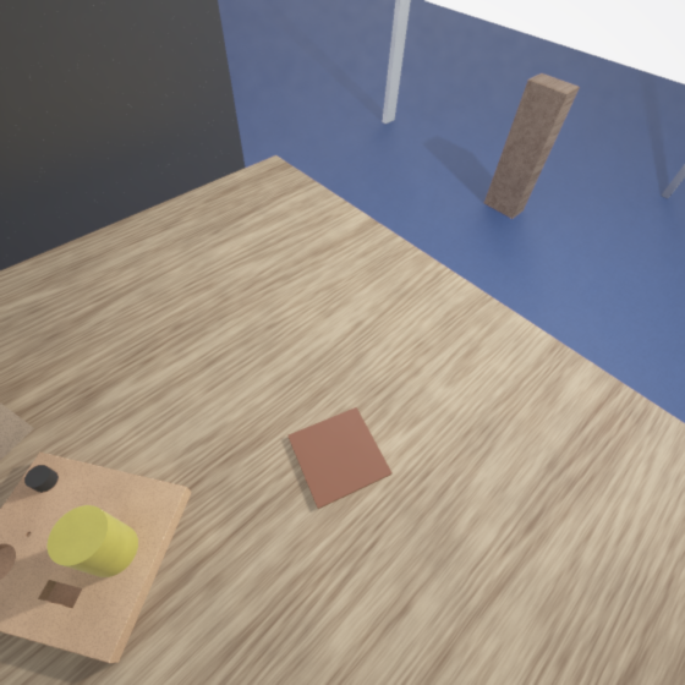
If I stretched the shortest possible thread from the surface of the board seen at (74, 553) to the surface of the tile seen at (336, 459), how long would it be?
9.6 cm
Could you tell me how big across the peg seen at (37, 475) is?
1.9 cm
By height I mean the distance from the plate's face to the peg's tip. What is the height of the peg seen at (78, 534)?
5.7 cm
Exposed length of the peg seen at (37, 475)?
1.4 cm
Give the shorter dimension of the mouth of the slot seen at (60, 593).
1.3 cm
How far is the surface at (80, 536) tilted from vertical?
90°
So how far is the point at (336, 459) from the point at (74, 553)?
20.7 cm
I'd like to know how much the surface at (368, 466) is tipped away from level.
0°
